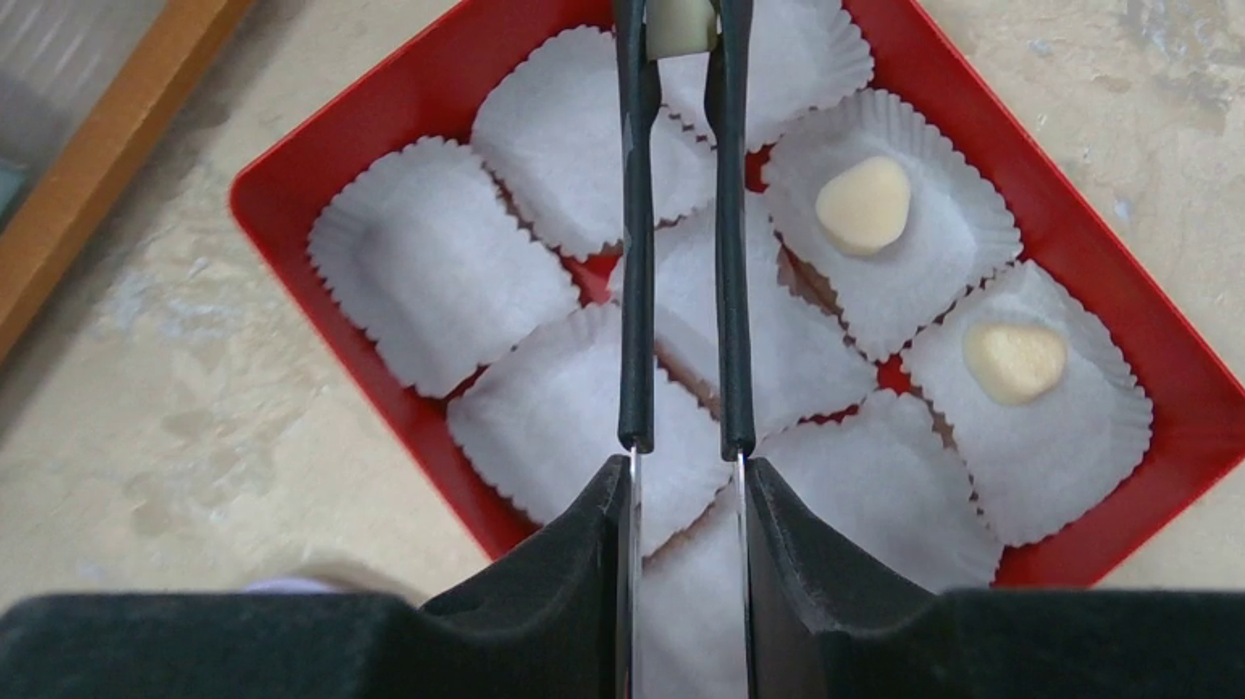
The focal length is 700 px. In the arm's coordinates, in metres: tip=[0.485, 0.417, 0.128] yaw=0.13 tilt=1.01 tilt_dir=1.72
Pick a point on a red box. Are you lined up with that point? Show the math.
Red box: at (415, 97)
Going straight down, the gripper lands at: (698, 474)
Gap right in the image: about -0.092 m
Gap up in the image: about 0.121 m
Image right, in the arm's axes = (cos(yaw), sin(yaw)) = (cos(0.13), sin(0.13)) = (0.992, 0.130)
Image up, in the arm's axes = (-sin(yaw), cos(yaw)) = (-0.130, 0.992)
Move = gap right * image right + gap up * image up = -0.092 * (0.992, 0.130) + 0.121 * (-0.130, 0.992) = (-0.107, 0.108) m
Goal = tip + move = (0.485, 0.417) + (-0.107, 0.108) = (0.378, 0.525) m
Length of the move = sqrt((-0.107)^2 + 0.108^2) = 0.152 m
Lined up (within 0.02 m)? 0.152 >= 0.02, so no
